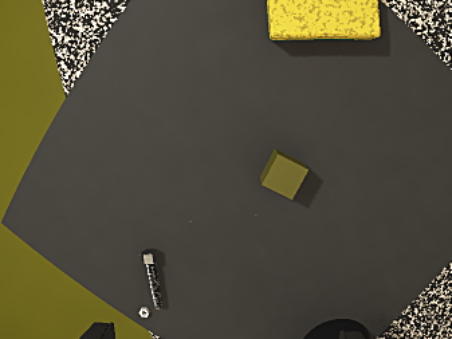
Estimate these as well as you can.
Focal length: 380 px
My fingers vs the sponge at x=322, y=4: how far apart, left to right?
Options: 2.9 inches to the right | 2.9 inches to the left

2.9 inches to the right

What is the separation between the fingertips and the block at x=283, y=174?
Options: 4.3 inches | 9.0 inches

9.0 inches

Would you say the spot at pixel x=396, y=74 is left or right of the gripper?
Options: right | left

right

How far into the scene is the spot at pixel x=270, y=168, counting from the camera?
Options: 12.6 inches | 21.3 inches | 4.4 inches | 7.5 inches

12.6 inches

